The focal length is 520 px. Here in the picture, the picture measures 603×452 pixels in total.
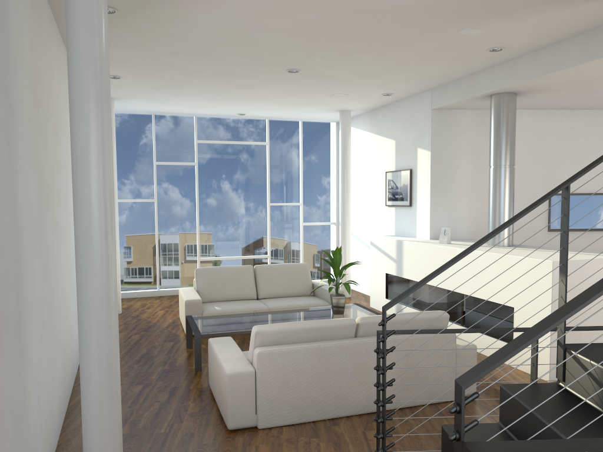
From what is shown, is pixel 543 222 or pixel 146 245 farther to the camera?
pixel 146 245

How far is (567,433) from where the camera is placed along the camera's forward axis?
5.64ft

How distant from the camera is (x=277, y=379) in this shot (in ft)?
9.53

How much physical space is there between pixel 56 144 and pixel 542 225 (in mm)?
4732

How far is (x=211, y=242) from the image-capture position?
23.7 feet

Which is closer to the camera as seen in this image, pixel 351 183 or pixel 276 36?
pixel 276 36

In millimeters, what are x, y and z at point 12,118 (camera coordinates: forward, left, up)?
(1879, 1042, 438)

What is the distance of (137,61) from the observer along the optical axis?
13.9 ft

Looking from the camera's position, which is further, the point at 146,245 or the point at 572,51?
the point at 146,245

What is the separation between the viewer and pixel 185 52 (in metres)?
3.98

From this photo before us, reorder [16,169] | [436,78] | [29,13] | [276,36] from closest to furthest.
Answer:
[16,169] → [29,13] → [276,36] → [436,78]

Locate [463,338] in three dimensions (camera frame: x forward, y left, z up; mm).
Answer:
(4512, -1402, -851)

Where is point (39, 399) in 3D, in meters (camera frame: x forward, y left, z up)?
(2.25, 1.13, -0.69)

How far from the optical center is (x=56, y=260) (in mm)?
2945

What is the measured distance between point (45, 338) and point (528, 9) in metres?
3.24

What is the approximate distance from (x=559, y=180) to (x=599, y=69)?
6.36ft

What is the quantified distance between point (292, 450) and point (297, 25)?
257 centimetres

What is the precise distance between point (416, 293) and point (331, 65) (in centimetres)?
236

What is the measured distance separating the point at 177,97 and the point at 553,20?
3836mm

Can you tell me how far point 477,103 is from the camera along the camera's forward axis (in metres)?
5.08

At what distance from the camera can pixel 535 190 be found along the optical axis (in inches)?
218

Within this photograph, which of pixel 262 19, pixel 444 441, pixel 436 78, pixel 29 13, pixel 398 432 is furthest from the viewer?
pixel 436 78

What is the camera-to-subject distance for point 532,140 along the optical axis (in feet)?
18.0
